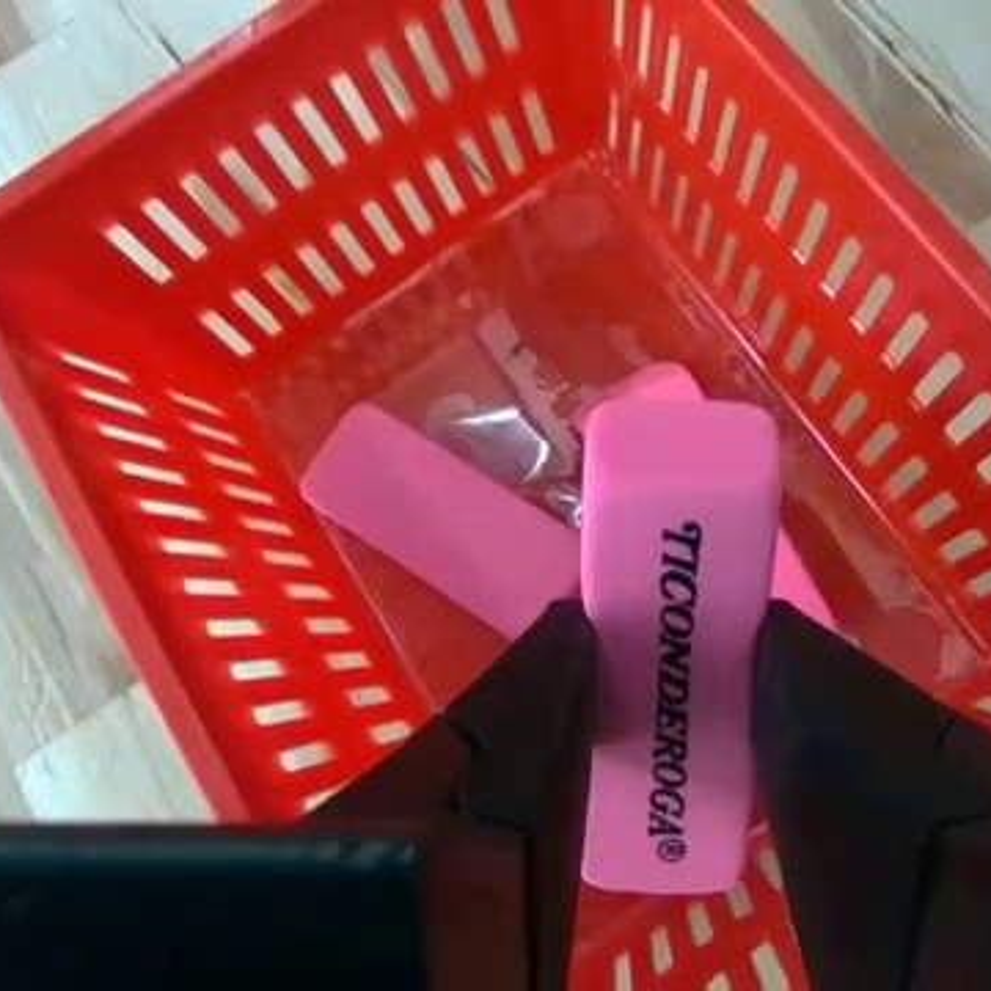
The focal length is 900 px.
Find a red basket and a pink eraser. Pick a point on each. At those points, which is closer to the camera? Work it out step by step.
Red basket: pixel (114, 235), depth ~ 13.9 cm
Pink eraser: pixel (667, 664), depth ~ 9.3 cm
Compare the depths: 9.3 < 13.9
Answer: pink eraser
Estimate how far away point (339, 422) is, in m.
0.17
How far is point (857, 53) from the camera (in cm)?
18.2
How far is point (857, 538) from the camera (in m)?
0.16
